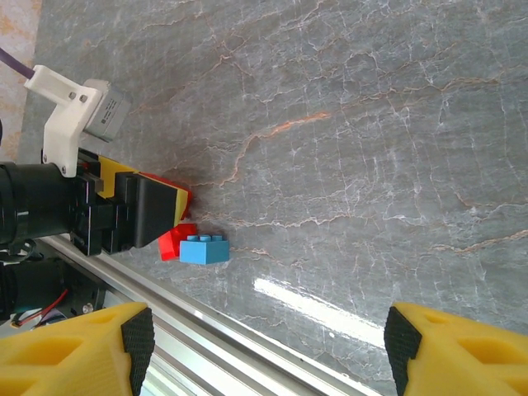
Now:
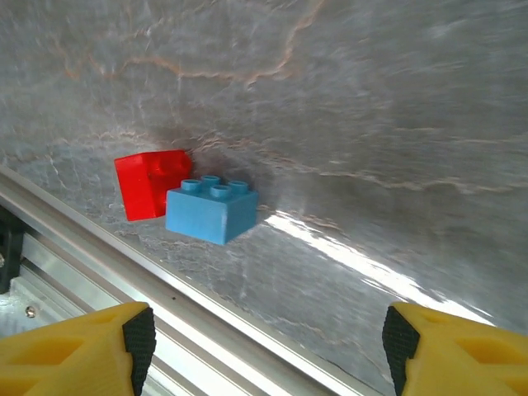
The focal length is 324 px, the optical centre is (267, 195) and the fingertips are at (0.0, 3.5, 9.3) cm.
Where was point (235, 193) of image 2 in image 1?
[214, 240]
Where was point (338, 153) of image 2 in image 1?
[262, 213]
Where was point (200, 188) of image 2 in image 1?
[196, 238]
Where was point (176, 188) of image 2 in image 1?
[184, 239]
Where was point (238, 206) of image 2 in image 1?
[214, 245]
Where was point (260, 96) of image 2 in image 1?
[226, 191]
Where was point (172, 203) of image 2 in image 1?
[182, 246]
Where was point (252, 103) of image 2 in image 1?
[223, 195]
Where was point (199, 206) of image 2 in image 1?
[194, 245]
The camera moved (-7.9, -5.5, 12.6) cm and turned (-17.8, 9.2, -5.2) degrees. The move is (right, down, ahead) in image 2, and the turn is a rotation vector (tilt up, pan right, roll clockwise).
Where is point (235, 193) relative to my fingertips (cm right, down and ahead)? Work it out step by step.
In image 1: (214, 240)
Lens distortion: small
Without the rotation = (214, 240) rotated by (17.8, -9.2, 5.2) degrees = (158, 130)
Parallax in x = 158 - 235 = -77 px
Pixels from centre = 158 - 267 = -109 px
Depth = (focal length * move right - pixels from centre * move ahead) / parallax = (324 * (-7.9) - (-109) * 12.6) / (-77) = (-2559.6 - (-1373.4)) / (-77) = -1186.2 / (-77) = 15.4 cm
Right of the camera = (x - centre x) * depth / focal length = (235 - 267) * 15.4 / 324 = -1.5 cm
Down from the camera = (y - centre y) * depth / focal length = (193 - 195) * 15.4 / 324 = -0.1 cm
Offset = (right, down, depth) - fingertips = (-1.5, -0.1, 15.4) - (0.0, 3.5, 9.3) = (-1.5, -3.6, 6.1) cm
Would closing now pinch that exact spot? no
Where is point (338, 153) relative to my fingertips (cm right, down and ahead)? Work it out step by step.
In image 1: (262, 213)
Lens distortion: small
Without the rotation = (262, 213) rotated by (17.8, -9.2, 5.2) degrees = (211, 107)
Parallax in x = 211 - 338 = -127 px
Pixels from centre = 211 - 267 = -56 px
Depth = (focal length * move right - pixels from centre * move ahead) / parallax = (324 * (-7.9) - (-56) * 12.6) / (-127) = (-2559.6 - (-705.6)) / (-127) = -1854 / (-127) = 14.6 cm
Right of the camera = (x - centre x) * depth / focal length = (338 - 267) * 14.6 / 324 = 3.2 cm
Down from the camera = (y - centre y) * depth / focal length = (153 - 195) * 14.6 / 324 = -1.9 cm
Offset = (right, down, depth) - fingertips = (3.2, -1.9, 14.6) - (0.0, 3.5, 9.3) = (3.2, -5.4, 5.3) cm
Would closing now pinch that exact spot? no
